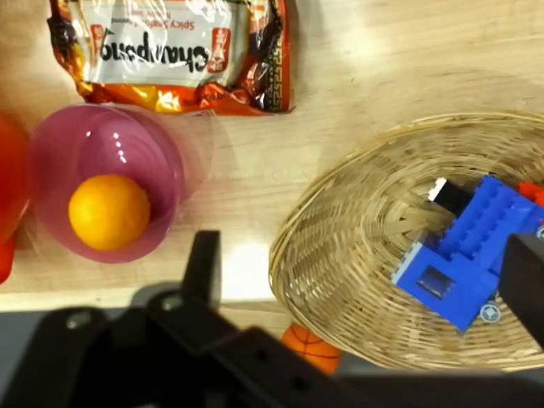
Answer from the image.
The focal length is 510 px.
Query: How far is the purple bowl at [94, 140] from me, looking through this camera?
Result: ~38.7 cm
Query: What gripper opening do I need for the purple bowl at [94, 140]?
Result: ~11.4 cm
